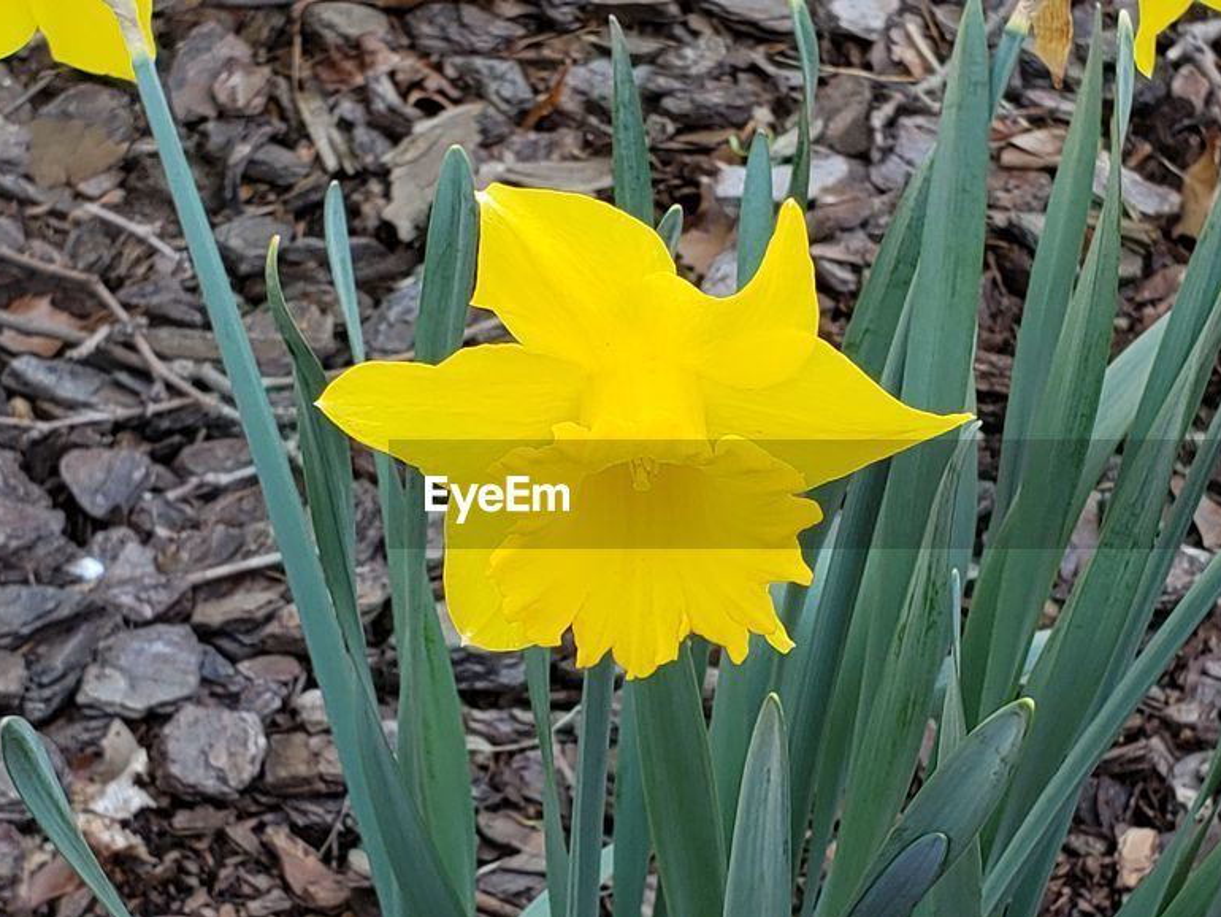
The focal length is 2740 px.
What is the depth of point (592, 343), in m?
0.382
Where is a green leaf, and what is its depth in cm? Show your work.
Location: (408, 549)
Endpoints: (455, 146), (455, 890)
Size in pixels = 890 - 146 = 744 px
Actual size ≈ 13.2 cm
Distance = focal length × actual size / size in pixels = 2740 × 13.2 / 744 = 48.6 cm
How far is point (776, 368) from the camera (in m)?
0.379
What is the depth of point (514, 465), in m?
0.384
